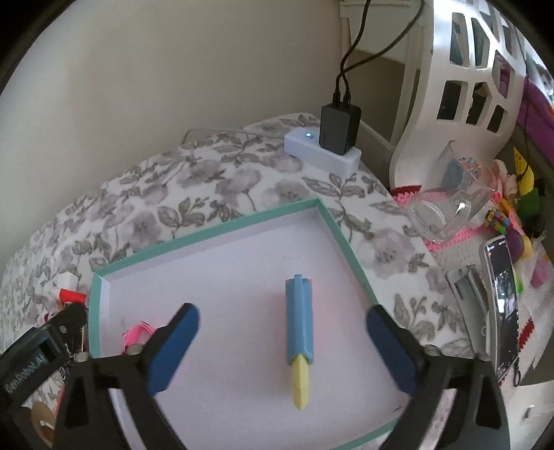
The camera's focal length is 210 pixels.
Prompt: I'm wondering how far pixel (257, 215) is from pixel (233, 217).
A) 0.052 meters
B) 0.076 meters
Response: A

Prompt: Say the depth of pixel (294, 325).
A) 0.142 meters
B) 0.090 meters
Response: A

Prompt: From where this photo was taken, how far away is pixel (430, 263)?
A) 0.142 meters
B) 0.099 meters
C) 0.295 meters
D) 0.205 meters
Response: D

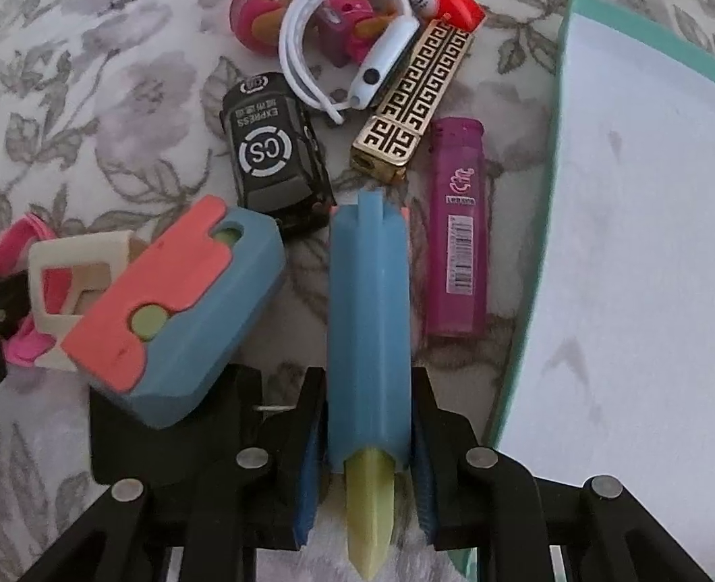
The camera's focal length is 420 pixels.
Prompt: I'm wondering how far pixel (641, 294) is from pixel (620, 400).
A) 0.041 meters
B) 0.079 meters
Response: A

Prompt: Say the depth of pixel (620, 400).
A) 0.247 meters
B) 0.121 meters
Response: B

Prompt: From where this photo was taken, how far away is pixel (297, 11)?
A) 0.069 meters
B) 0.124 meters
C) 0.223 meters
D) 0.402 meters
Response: B

